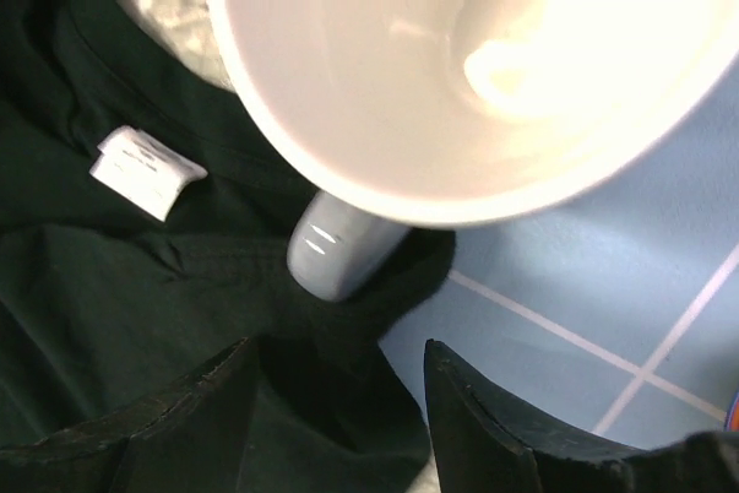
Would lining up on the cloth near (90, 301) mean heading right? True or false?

false

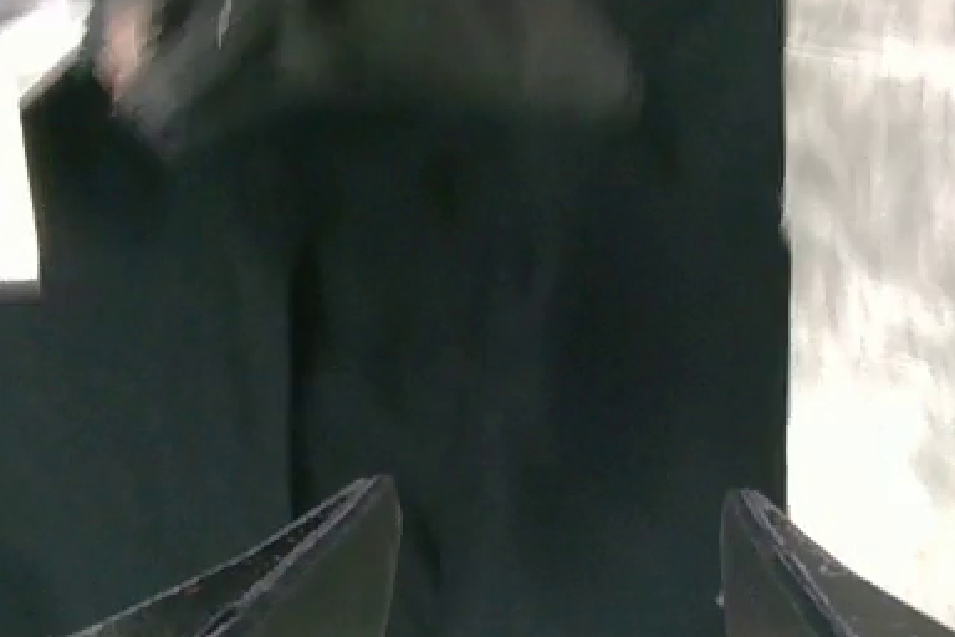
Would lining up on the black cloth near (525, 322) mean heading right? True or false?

false

